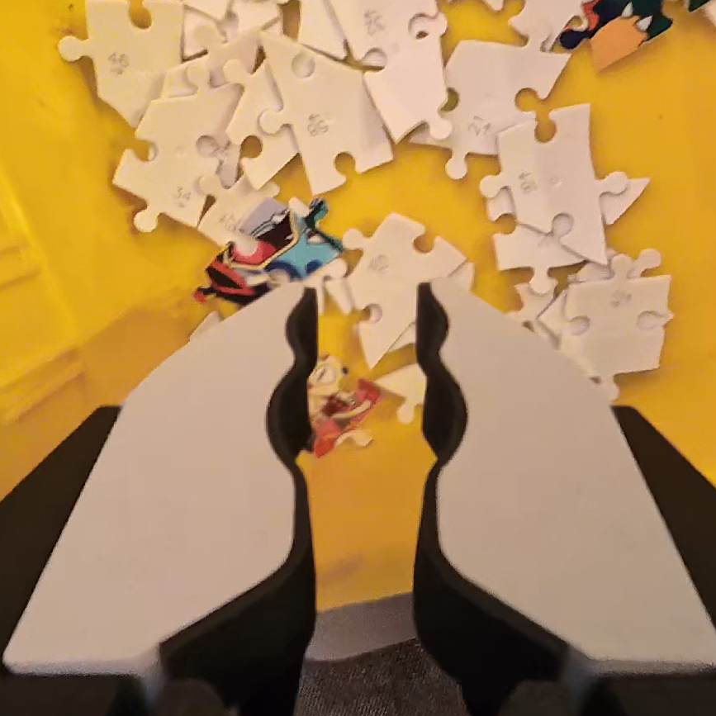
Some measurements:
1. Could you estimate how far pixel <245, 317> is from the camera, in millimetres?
112 millimetres
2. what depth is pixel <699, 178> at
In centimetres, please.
16.9 centimetres
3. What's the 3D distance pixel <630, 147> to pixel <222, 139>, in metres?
0.105 metres
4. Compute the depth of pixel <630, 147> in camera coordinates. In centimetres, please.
16.8 centimetres
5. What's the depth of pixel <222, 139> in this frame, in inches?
6.7 inches
